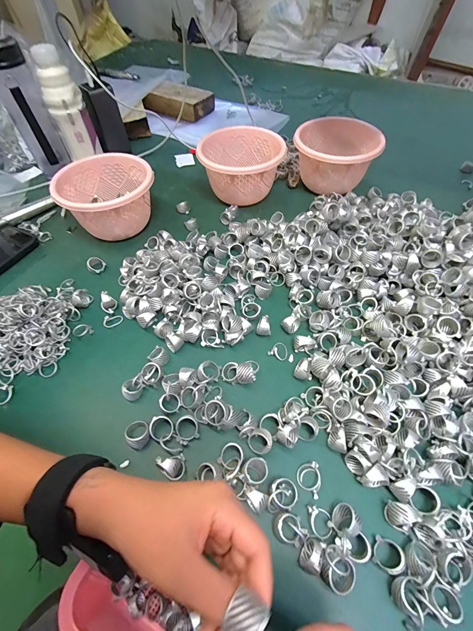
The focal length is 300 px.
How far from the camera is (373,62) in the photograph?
4.622 feet

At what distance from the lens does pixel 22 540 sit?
726 mm

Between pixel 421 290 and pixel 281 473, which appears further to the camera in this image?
pixel 421 290

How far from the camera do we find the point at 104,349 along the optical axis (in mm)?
378

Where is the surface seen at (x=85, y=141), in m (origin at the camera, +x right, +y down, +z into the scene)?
(-0.308, -0.357, 0.607)

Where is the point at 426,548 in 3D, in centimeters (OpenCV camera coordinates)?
(15.9, 19.5, 24.8)

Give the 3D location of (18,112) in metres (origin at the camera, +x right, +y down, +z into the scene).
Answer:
(-0.395, -0.367, 0.538)

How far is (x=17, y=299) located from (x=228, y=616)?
1.280ft

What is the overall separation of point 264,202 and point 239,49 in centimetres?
177.4

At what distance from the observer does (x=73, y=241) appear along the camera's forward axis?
0.51 metres

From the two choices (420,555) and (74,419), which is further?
(74,419)

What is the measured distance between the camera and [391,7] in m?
1.50

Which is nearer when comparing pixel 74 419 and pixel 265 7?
pixel 74 419

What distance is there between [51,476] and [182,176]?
60.1 cm

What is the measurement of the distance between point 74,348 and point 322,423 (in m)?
0.31

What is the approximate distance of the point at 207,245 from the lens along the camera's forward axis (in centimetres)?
45.7

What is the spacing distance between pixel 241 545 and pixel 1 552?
897mm

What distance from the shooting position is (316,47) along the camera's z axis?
148.8 cm

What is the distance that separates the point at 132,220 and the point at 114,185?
0.349 feet

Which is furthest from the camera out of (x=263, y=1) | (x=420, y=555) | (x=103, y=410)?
(x=263, y=1)

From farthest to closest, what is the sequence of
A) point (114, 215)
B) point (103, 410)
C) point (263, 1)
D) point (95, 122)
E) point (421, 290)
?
point (263, 1), point (95, 122), point (114, 215), point (421, 290), point (103, 410)

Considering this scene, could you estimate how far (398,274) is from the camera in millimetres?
405

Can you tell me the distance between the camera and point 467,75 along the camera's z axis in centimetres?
156.5
